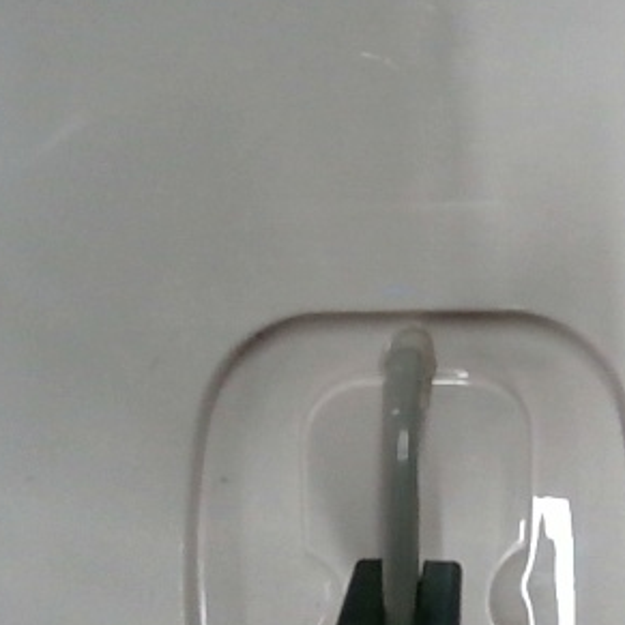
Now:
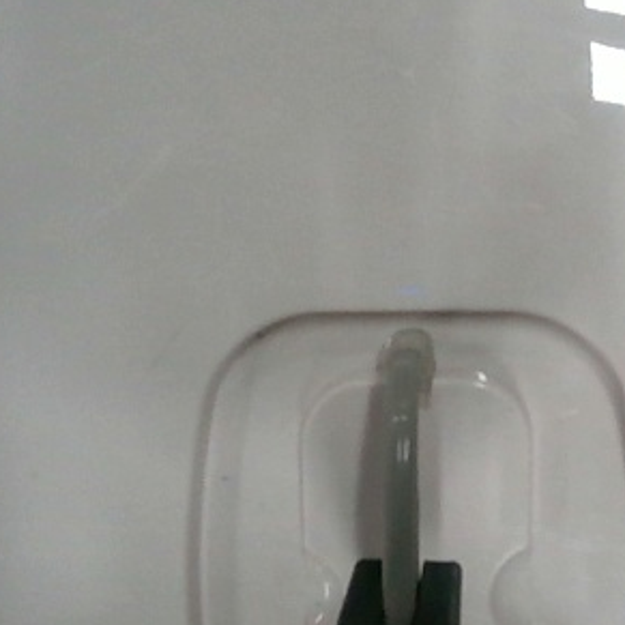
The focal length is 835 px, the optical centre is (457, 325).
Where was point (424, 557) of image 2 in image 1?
moved
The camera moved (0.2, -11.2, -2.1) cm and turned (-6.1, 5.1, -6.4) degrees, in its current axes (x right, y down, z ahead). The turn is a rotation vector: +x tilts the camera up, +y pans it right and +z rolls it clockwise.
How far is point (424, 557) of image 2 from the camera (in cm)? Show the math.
Same point in image 1: it moved, so can't triangulate
Estimated depth ≈ 18.7 cm
